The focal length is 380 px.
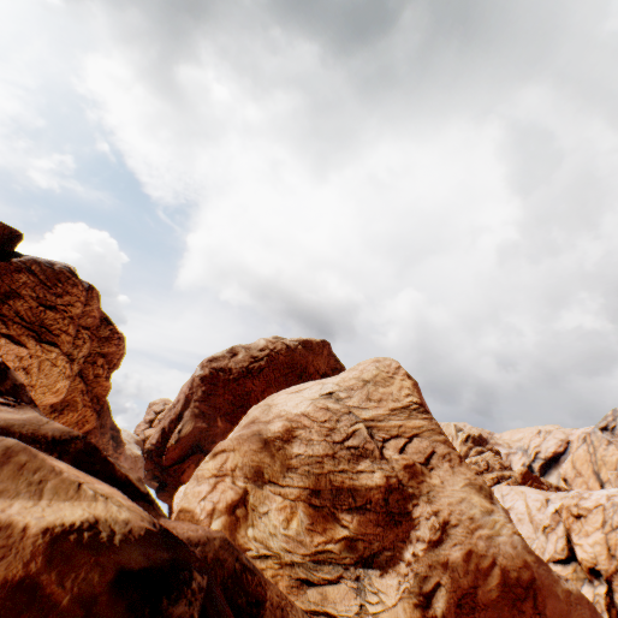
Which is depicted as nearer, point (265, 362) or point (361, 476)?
point (361, 476)

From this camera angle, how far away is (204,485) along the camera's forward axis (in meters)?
28.0

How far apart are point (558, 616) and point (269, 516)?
56.5 ft

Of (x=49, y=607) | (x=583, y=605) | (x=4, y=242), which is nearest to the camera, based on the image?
(x=49, y=607)

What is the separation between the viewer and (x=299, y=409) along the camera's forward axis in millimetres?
31734

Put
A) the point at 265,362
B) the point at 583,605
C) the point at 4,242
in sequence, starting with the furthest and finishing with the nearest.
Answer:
1. the point at 265,362
2. the point at 4,242
3. the point at 583,605

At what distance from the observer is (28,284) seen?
85.4ft

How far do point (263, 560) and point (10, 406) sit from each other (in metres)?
22.2

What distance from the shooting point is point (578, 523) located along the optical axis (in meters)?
42.0

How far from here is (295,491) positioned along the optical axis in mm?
26690

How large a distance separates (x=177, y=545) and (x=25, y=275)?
1154 inches

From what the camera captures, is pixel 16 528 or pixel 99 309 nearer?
pixel 16 528

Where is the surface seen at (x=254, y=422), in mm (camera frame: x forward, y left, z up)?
(33238, 4562, -9587)

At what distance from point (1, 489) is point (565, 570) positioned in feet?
185

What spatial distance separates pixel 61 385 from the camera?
25.3m

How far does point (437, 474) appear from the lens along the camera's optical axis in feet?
96.3

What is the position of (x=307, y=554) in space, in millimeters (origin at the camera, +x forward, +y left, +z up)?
(24152, 56, -14899)

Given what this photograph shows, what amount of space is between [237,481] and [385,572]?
10950mm

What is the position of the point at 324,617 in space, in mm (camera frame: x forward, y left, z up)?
(21906, -872, -16841)

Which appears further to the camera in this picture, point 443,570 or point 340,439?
point 340,439

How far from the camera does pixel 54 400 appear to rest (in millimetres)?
25545

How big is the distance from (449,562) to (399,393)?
1477 cm

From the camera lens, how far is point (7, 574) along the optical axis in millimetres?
2386
